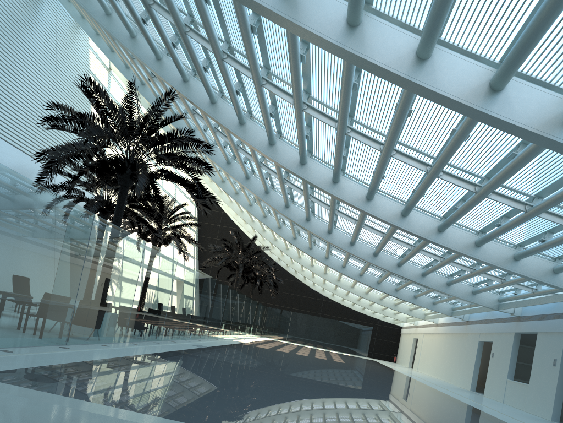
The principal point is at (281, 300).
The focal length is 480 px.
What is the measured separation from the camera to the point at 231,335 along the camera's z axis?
26956 millimetres

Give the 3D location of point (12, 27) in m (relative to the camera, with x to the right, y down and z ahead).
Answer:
(-9.77, -9.90, 17.41)

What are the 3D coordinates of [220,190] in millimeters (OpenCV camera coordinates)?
(-3898, -7081, 30753)

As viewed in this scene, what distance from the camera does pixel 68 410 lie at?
4557mm

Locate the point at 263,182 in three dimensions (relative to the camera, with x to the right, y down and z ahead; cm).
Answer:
(-65, -421, 1701)

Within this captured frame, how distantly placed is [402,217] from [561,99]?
20.4 feet

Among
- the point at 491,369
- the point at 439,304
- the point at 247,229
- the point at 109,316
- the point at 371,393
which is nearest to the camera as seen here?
the point at 109,316

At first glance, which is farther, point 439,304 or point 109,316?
point 439,304

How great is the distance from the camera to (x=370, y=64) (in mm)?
5935

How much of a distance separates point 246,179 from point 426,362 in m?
18.2

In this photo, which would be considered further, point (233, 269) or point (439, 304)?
point (233, 269)

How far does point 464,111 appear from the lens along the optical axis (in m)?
5.91

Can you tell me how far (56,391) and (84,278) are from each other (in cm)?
462

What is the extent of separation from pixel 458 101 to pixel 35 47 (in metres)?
19.2

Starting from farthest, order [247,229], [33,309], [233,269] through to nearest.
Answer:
[247,229] → [233,269] → [33,309]

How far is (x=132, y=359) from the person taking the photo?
31.6ft

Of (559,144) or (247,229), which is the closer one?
(559,144)

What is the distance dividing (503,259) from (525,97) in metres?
6.55

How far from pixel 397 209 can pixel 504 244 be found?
2747mm

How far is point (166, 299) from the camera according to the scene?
14847 mm

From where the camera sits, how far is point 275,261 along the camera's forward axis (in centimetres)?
4332

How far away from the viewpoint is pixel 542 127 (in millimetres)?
5671

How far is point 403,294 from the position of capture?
2374 cm
